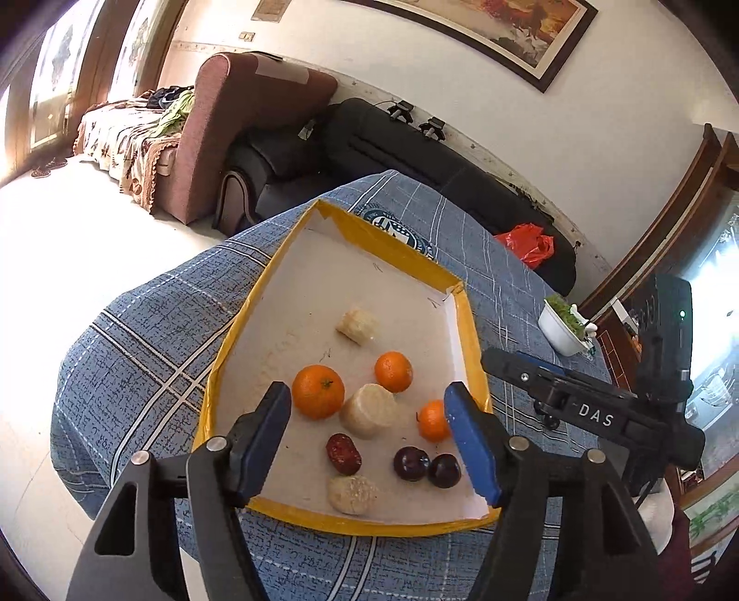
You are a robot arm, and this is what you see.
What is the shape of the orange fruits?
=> Round, roughly spherical
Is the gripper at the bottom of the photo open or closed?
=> The gripper is open.
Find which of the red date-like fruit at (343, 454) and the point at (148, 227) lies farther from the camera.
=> the point at (148, 227)
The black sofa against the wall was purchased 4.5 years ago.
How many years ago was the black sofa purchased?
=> The black sofa was purchased 4.5 years ago.
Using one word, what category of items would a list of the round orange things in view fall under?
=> Fruit
